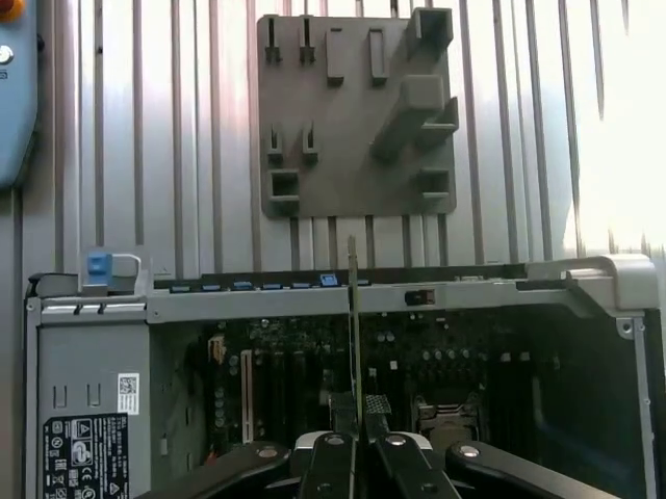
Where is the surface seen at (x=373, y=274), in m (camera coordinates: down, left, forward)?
(0.020, -0.042, 0.420)

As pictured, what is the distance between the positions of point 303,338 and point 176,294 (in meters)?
0.18

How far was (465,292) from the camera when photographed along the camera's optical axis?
0.27 metres

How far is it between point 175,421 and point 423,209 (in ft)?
1.01

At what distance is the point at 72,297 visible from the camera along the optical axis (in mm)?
255

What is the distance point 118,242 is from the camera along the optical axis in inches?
16.47

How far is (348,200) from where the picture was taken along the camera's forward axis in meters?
0.43

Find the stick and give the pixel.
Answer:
(355, 313)

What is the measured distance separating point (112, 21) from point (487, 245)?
468mm

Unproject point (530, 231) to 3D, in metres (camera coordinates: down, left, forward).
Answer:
(-0.027, -0.220, 0.454)

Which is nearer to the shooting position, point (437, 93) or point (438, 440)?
point (437, 93)

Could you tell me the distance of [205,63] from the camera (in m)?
0.44

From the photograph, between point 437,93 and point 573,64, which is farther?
point 573,64

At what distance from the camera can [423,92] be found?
30.2 centimetres

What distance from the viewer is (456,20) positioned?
46.4cm

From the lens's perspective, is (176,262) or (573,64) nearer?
(176,262)

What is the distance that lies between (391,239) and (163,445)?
0.28 m

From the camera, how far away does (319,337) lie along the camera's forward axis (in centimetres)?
41.0
